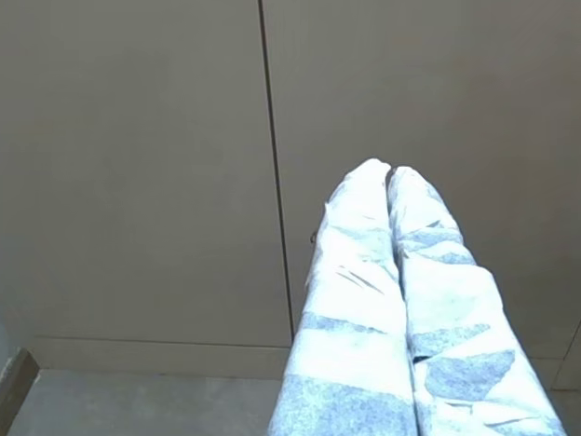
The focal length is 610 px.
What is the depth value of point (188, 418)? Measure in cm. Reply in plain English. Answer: Depth: 122.7cm.
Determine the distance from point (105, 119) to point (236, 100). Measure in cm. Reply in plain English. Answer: Roughly 19.9cm.
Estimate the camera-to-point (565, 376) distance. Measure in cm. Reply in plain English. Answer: 112.0cm from the camera.
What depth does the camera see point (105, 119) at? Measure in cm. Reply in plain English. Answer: I'd say 89.1cm.
